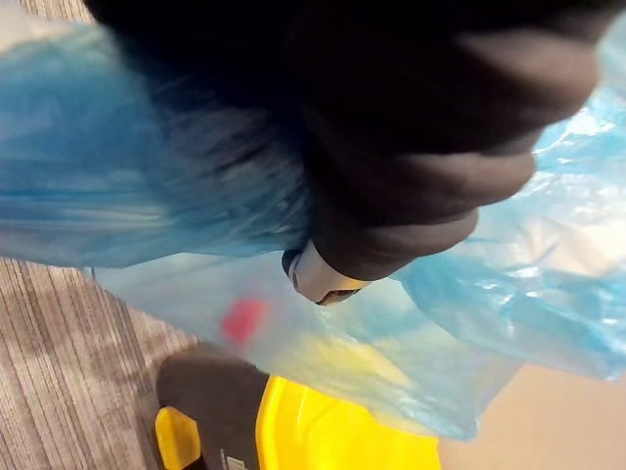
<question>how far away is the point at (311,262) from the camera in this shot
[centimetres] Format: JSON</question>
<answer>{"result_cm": 10.2}</answer>
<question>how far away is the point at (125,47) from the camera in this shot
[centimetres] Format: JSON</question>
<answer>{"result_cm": 6.8}</answer>
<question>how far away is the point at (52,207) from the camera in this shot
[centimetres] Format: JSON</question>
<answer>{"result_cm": 9.8}</answer>
